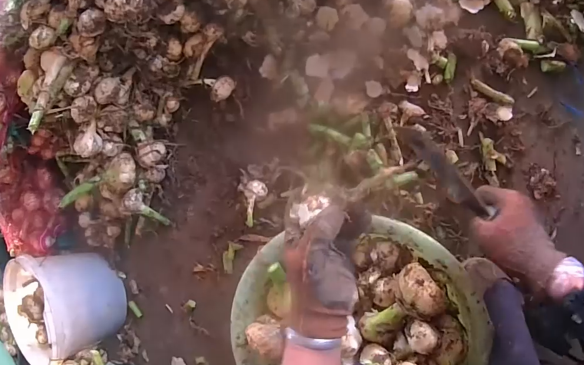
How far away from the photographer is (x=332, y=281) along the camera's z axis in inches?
12.76

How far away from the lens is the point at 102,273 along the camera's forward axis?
71.4 centimetres

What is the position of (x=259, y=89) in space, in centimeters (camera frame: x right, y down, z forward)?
(-5.8, -16.3, 61.9)

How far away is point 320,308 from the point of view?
31.5 cm

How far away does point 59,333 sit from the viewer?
0.554 metres

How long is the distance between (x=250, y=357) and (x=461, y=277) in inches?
12.78

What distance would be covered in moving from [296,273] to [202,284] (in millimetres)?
415

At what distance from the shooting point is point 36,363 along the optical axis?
568mm

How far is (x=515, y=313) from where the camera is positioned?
0.238m

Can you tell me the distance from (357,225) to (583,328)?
0.251 metres

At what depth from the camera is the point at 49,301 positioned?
1.816 feet

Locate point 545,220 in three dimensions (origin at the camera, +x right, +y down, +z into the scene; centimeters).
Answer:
(35.8, 4.1, 42.4)

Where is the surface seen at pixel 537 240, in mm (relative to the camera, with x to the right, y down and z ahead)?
(233, 48, 286)

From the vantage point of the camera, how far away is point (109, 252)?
750 mm

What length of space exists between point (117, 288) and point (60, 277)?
0.169 meters

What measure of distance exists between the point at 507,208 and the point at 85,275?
0.754 meters

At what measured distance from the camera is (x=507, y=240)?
0.294 meters

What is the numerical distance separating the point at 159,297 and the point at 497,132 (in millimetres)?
706
